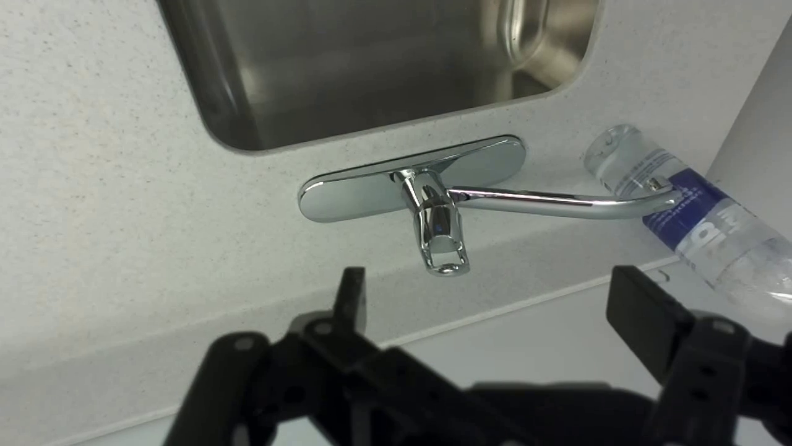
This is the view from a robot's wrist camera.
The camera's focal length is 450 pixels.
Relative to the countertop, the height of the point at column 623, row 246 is two inches.
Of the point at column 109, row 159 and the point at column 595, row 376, the point at column 595, row 376 is higher.
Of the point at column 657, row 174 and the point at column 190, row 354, the point at column 190, row 354 is lower.
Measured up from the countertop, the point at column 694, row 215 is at five inches.
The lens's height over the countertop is fifteen inches.
